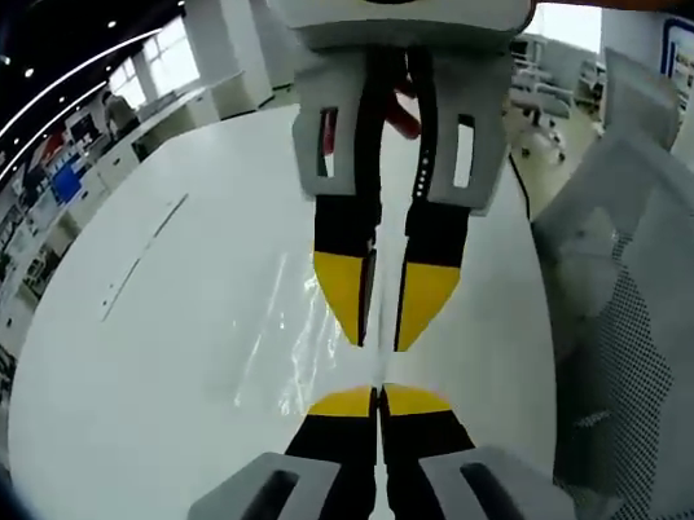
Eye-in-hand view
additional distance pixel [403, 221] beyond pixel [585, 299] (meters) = 0.119
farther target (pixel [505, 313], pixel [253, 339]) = pixel [253, 339]
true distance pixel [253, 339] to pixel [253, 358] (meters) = 0.020
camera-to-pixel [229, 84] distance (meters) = 2.996
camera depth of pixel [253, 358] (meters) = 0.230
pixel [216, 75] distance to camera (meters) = 3.226
